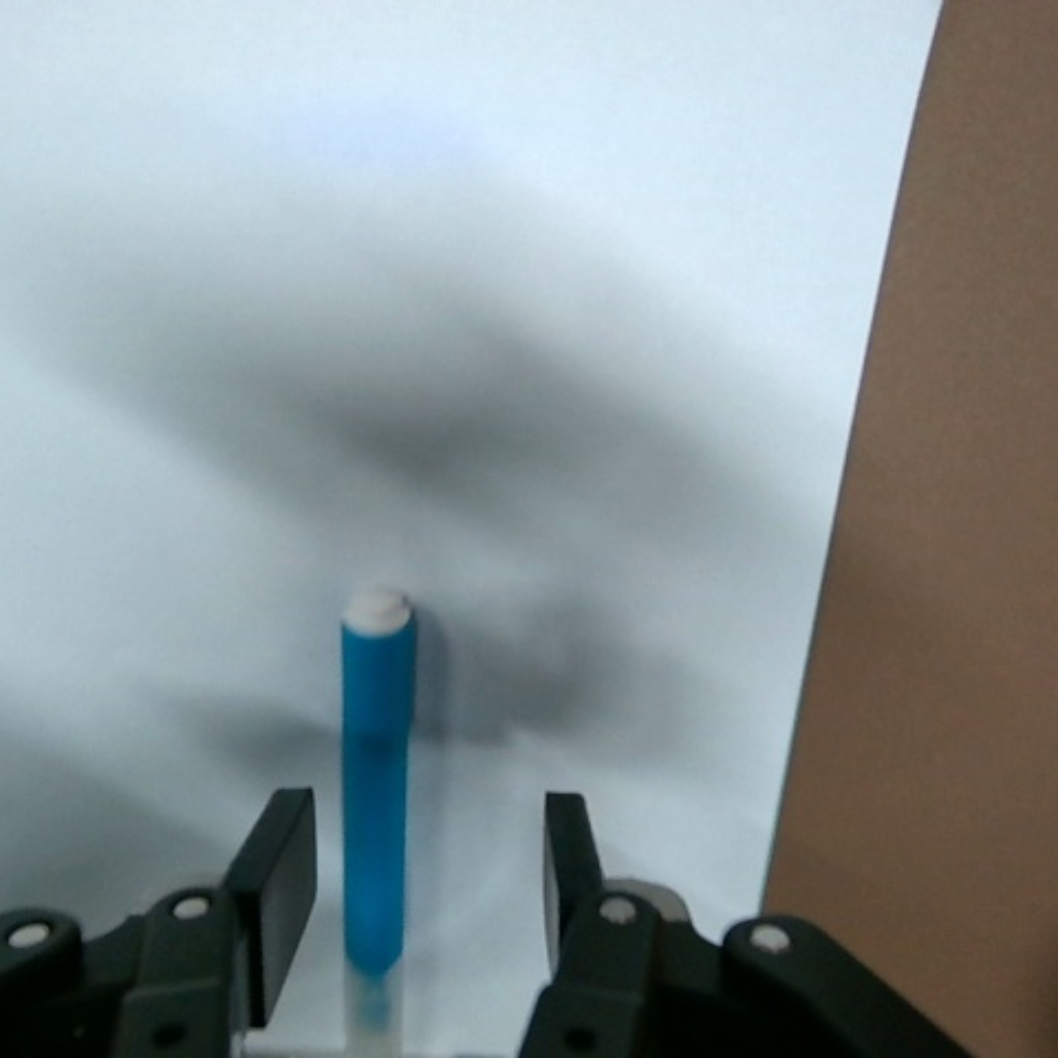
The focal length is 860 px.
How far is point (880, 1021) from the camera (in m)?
0.094
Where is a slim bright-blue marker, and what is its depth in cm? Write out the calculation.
Pixel: (380, 627)
Opposite edges: (344, 823), (404, 823)
Apparent size = 404 - 344 = 60 px
Real size ~ 1.4 cm
Depth = focal length * real size / apparent size = 860 * 1.4 / 60 = 20.1 cm
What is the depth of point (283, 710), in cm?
20.6
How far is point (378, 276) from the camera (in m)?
0.178
